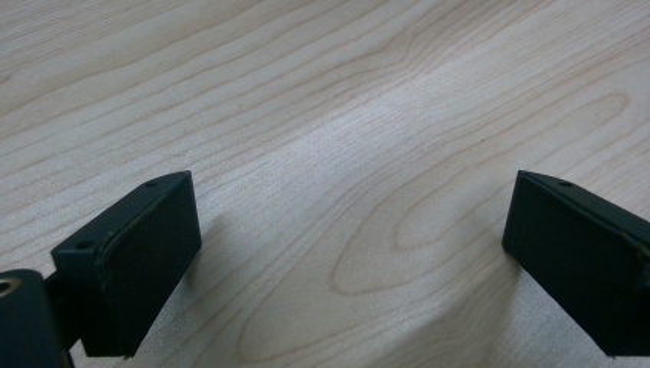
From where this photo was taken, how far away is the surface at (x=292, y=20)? Around 11.6 cm.
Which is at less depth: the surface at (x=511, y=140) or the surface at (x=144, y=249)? The surface at (x=144, y=249).
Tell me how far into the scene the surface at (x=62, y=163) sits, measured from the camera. Around 9.3 cm.
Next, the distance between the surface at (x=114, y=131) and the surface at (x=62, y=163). Around 1.6 cm.
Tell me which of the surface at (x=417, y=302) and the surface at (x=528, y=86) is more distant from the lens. The surface at (x=528, y=86).
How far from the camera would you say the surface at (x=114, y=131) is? Around 9.7 cm.
